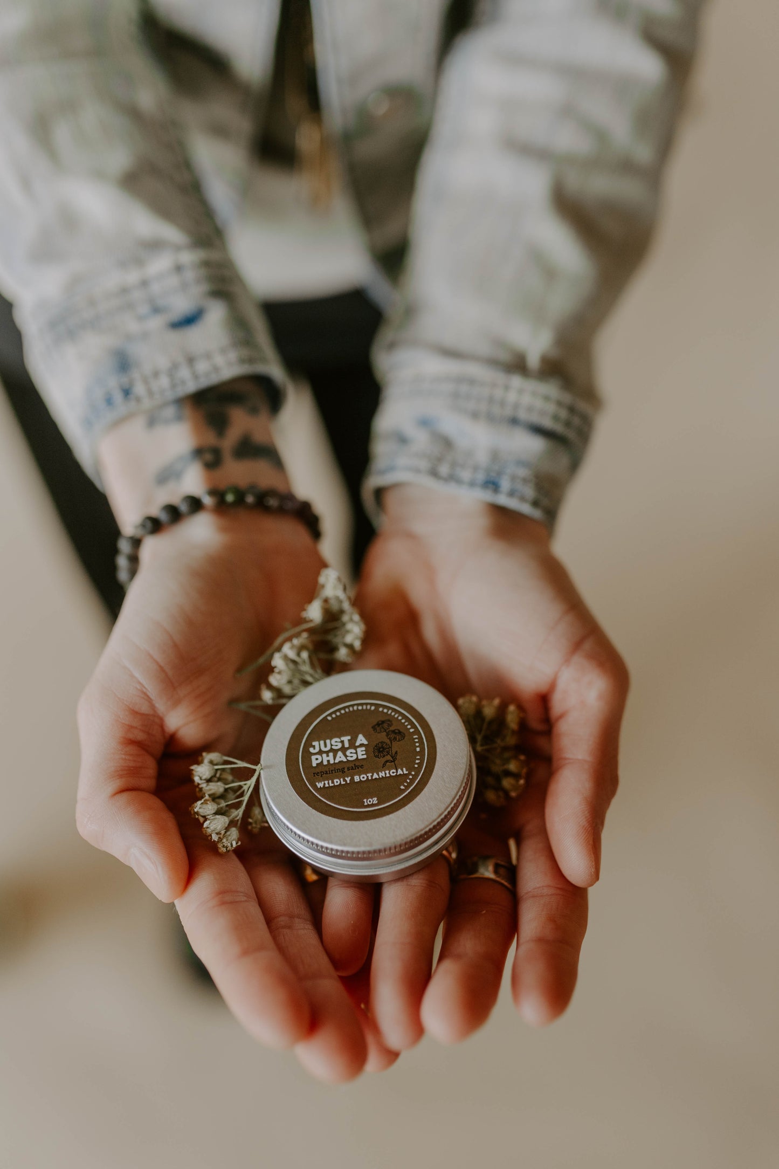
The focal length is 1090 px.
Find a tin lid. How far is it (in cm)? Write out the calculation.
Pixel: (366, 773)
Endpoints: (263, 803), (468, 745)
Apparent size = √((468 - 263)² + (803 - 745)²) = 213 px
Real size ≈ 6.2 cm
Depth = focal length × real size / apparent size = 1090 × 6.2 / 213 = 31.7 cm
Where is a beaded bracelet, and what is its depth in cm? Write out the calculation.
Pixel: (208, 503)
Endpoints: (117, 543), (309, 503)
Apparent size = √((309 - 117)² + (543 - 503)²) = 196 px
Real size ≈ 6.6 cm
Depth = focal length × real size / apparent size = 1090 × 6.6 / 196 = 36.7 cm
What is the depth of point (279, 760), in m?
0.320
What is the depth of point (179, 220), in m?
0.369
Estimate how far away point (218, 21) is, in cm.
37.8
